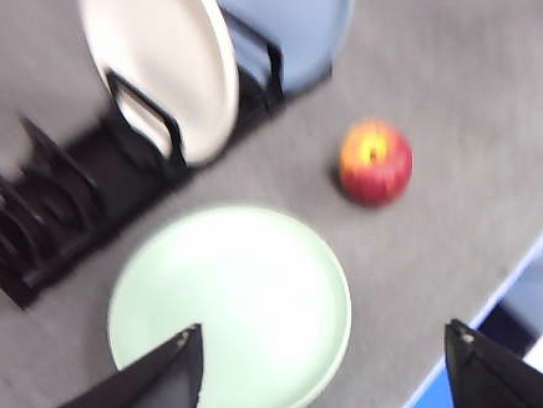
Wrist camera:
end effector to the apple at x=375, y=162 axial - 39.8 cm
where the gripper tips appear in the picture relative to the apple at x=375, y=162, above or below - below
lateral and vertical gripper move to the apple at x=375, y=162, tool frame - 4.6 cm to the right and 5.7 cm down
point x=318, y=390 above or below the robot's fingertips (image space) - below
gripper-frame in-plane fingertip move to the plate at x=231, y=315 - 8.3 cm to the left and 17.5 cm down
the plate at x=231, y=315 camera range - 49.7 cm
